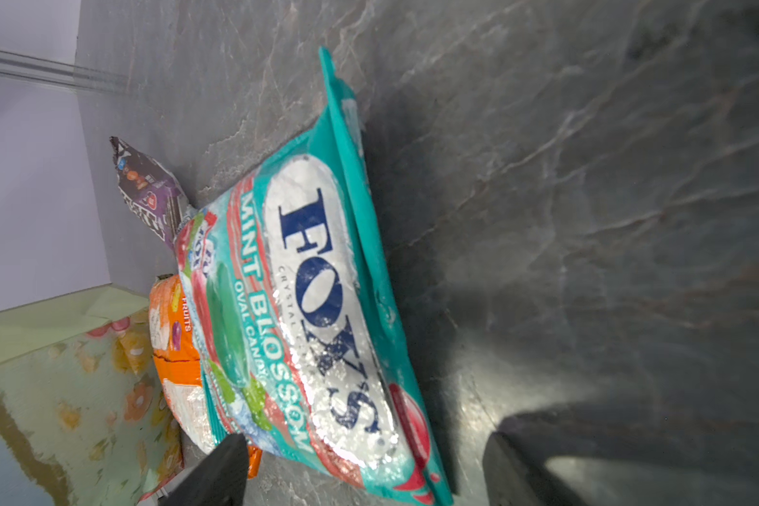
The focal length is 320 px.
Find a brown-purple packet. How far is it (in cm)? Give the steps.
Location: (153, 193)
Edge pixels: (128, 205), (165, 169)
Span in the image = sqrt((165 - 128)^2 + (205 - 169)^2) = 52 px
Real span: about 4.0 cm
Depth = focal length * real span / span in the image = 320 * 4.0 / 52 = 24.6 cm
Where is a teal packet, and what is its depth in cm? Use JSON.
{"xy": [310, 384], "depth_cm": 11.5}
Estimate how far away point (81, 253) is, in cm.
64.9
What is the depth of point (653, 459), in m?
0.07
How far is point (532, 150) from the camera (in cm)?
7.7
